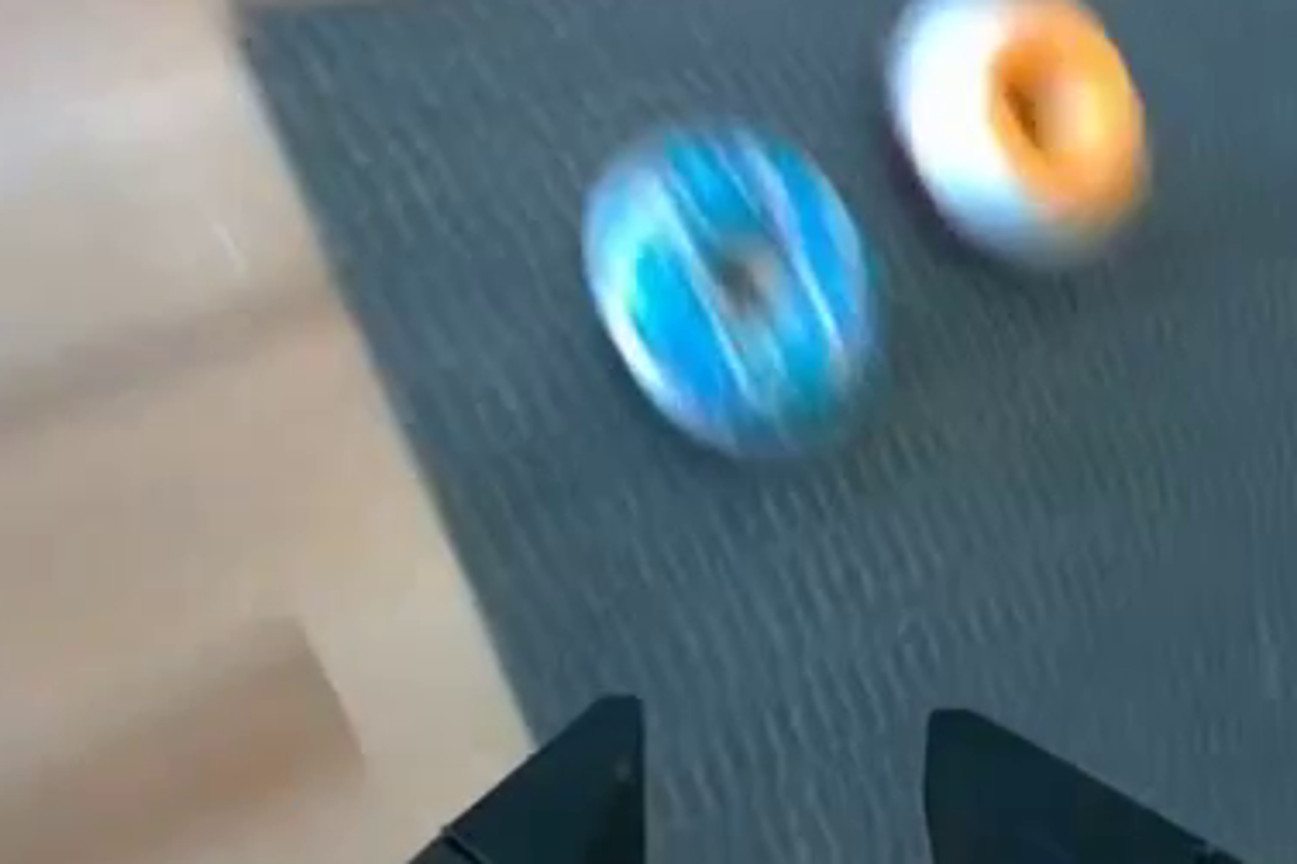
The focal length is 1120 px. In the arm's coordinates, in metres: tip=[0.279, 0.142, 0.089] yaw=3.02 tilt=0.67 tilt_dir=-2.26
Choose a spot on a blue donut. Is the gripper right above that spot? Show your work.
Blue donut: at (734, 246)
Spot straight below the gripper: (557, 766)
Error right in the image: about 0.024 m
Error up in the image: about 0.090 m
Image right, in the arm's axes = (cos(yaw), sin(yaw)) = (cos(3.02), sin(3.02)) = (-0.993, 0.121)
Image up, in the arm's axes = (-sin(yaw), cos(yaw)) = (-0.121, -0.993)
Move = error right * image right + error up * image up = 0.024 * (-0.993, 0.121) + 0.090 * (-0.121, -0.993) = (-0.035, -0.086) m
Goal = tip + move = (0.279, 0.142) + (-0.035, -0.086) = (0.244, 0.056) m
Length of the move = sqrt((-0.035)^2 + (-0.086)^2) = 0.093 m
Lined up (within 0.02 m)? 0.093 >= 0.02, so no
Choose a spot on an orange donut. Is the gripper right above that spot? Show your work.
Orange donut: at (1026, 101)
Spot straight below the gripper: (557, 766)
Error right in the image: about 0.086 m
Error up in the image: about 0.131 m
Image right, in the arm's axes = (cos(yaw), sin(yaw)) = (cos(3.02), sin(3.02)) = (-0.993, 0.121)
Image up, in the arm's axes = (-sin(yaw), cos(yaw)) = (-0.121, -0.993)
Move = error right * image right + error up * image up = 0.086 * (-0.993, 0.121) + 0.131 * (-0.121, -0.993) = (-0.101, -0.120) m
Goal = tip + move = (0.279, 0.142) + (-0.101, -0.120) = (0.178, 0.022) m
Length of the move = sqrt((-0.101)^2 + (-0.120)^2) = 0.157 m
Lined up (within 0.02 m)? 0.157 >= 0.02, so no
